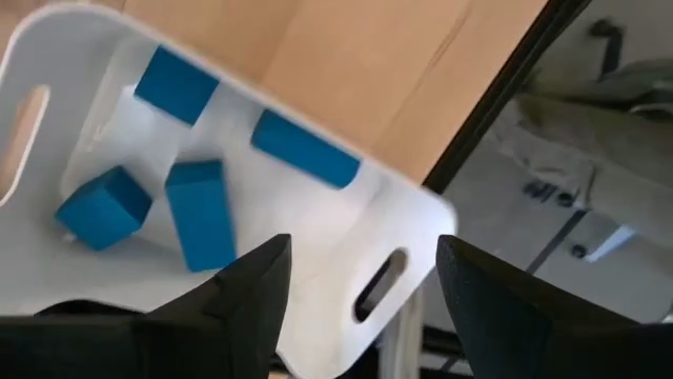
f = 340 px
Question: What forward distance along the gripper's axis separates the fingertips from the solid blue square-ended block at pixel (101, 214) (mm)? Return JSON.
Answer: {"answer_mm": 66}

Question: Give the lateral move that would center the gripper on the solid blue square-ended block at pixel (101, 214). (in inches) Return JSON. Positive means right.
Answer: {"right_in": -5.3}

